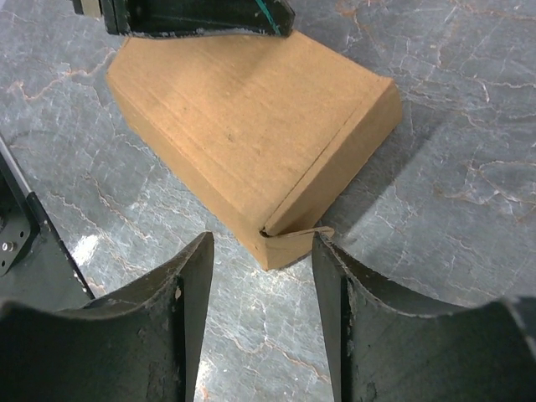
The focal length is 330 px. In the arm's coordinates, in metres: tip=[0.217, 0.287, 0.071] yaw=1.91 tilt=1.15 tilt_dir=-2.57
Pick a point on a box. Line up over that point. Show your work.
Box: pixel (252, 135)
Going straight down, the gripper lands at: (276, 244)
Offset right in the image ≈ -0.008 m
Offset up in the image ≈ 0.056 m
Image right, in the arm's axes = (cos(yaw), sin(yaw)) = (cos(1.91), sin(1.91)) = (-0.333, 0.943)
Image up, in the arm's axes = (-sin(yaw), cos(yaw)) = (-0.943, -0.333)
Move = offset right × image right + offset up × image up = -0.008 × (-0.333, 0.943) + 0.056 × (-0.943, -0.333) = (-0.050, -0.026) m
Goal = tip + move = (0.217, 0.287) + (-0.050, -0.026) = (0.167, 0.261) m
Length of the move = √((-0.050)² + (-0.026)²) = 0.056 m
Lined up before the move (within 0.02 m)? 0.056 ≥ 0.02, so no
